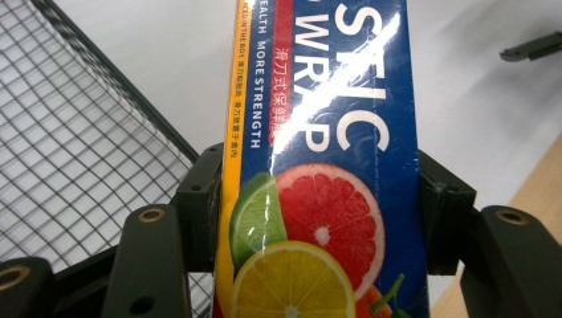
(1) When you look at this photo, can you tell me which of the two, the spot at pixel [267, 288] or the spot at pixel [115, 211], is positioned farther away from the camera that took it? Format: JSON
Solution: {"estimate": "spot at pixel [115, 211]"}
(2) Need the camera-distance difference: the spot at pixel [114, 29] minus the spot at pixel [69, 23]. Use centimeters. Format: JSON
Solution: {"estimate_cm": 9.9}
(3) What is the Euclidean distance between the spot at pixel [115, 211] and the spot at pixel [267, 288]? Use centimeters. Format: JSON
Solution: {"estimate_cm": 18.9}
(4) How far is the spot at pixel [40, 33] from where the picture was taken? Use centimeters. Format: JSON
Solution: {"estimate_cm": 23.8}
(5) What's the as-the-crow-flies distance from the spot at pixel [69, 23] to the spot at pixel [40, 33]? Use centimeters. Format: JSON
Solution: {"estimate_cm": 13.1}
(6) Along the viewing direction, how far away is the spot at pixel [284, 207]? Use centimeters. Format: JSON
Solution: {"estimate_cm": 7.5}
